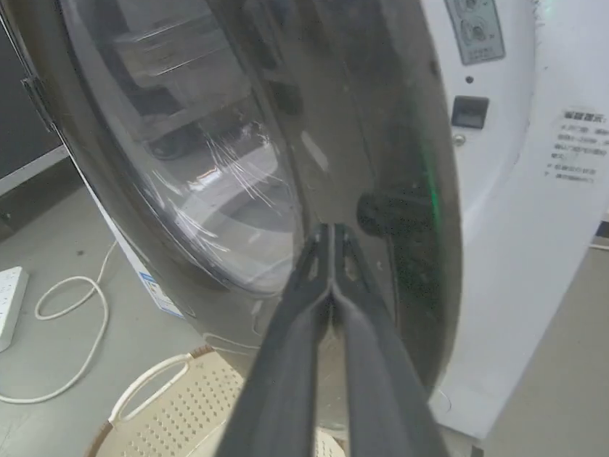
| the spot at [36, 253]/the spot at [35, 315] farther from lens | The spot at [36, 253] |
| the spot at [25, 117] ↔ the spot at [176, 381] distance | 913 millimeters |
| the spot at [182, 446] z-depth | 537 millimeters |
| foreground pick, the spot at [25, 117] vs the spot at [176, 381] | The spot at [176, 381] |
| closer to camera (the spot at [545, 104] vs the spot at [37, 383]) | The spot at [545, 104] |
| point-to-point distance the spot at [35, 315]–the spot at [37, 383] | 193 millimeters |
